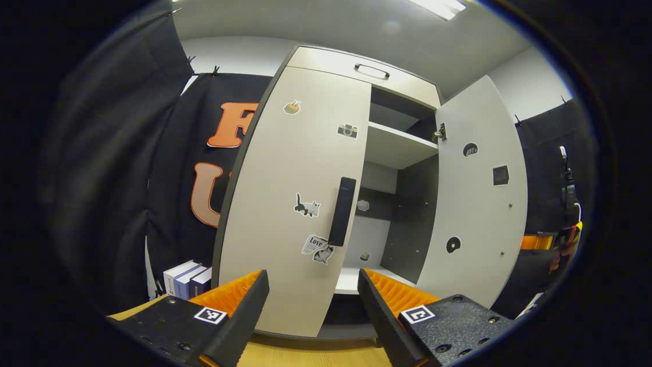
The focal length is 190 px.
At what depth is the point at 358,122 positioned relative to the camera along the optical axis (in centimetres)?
40.9

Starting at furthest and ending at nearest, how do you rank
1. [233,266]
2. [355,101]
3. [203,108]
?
[203,108] → [355,101] → [233,266]

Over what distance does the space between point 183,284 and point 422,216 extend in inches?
26.49

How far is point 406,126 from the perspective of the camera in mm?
636

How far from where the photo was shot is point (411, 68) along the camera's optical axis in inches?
67.44

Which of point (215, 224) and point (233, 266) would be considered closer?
point (233, 266)

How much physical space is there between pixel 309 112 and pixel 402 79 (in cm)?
36.2

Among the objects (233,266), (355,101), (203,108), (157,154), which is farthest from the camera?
(203,108)

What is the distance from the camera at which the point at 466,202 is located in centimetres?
32.2

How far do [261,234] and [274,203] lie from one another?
75mm

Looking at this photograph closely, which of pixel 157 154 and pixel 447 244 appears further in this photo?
pixel 157 154

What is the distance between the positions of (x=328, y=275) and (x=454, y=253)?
0.943 feet

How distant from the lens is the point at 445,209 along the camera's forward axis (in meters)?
0.394

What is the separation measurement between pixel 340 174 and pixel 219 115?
31.12 inches

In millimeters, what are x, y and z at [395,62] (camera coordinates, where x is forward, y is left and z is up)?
(1710, -896, 1704)

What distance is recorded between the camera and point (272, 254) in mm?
332

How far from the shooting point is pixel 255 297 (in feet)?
0.339

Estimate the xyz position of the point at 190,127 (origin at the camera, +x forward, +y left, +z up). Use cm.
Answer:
(72.5, 69.5, 32.9)

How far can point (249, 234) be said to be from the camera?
1.079 ft

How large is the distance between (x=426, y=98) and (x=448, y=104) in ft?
0.275

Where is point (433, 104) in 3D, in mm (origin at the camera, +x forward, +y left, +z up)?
(467, -347, 284)

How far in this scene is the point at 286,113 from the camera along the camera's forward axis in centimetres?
38.5

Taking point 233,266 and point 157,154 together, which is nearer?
point 233,266
